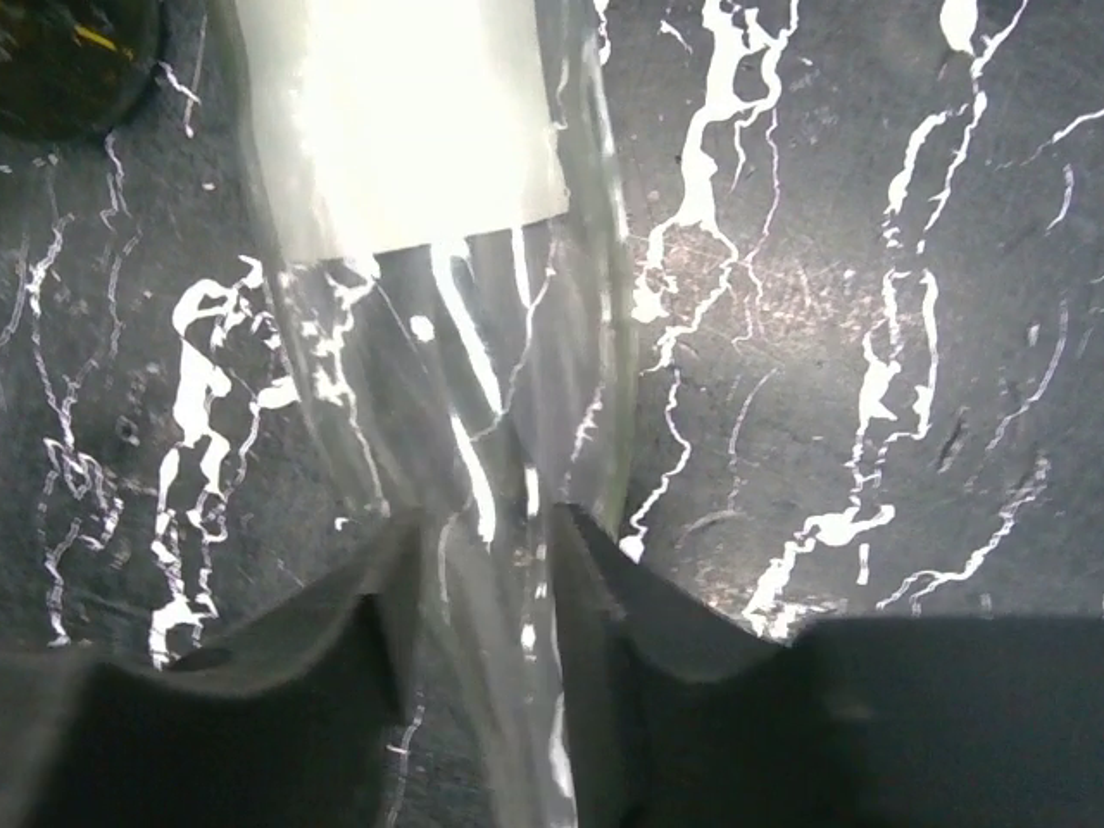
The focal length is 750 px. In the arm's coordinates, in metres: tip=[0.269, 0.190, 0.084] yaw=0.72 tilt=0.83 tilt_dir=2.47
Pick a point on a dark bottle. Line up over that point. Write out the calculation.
Dark bottle: at (35, 68)
Spot straight below the gripper: (532, 473)
Error right in the image ≈ -0.123 m
Error up in the image ≈ 0.107 m
Image right, in the arm's axes = (cos(yaw), sin(yaw)) = (cos(0.72), sin(0.72)) = (0.752, 0.659)
Image up, in the arm's axes = (-sin(yaw), cos(yaw)) = (-0.659, 0.752)
Move = error right × image right + error up × image up = -0.123 × (0.752, 0.659) + 0.107 × (-0.659, 0.752) = (-0.163, -0.001) m
Goal = tip + move = (0.269, 0.190) + (-0.163, -0.001) = (0.106, 0.189) m
Length of the move = √((-0.163)² + (-0.001)²) = 0.163 m
Already lined up (within 0.02 m)? 0.163 ≥ 0.02, so no
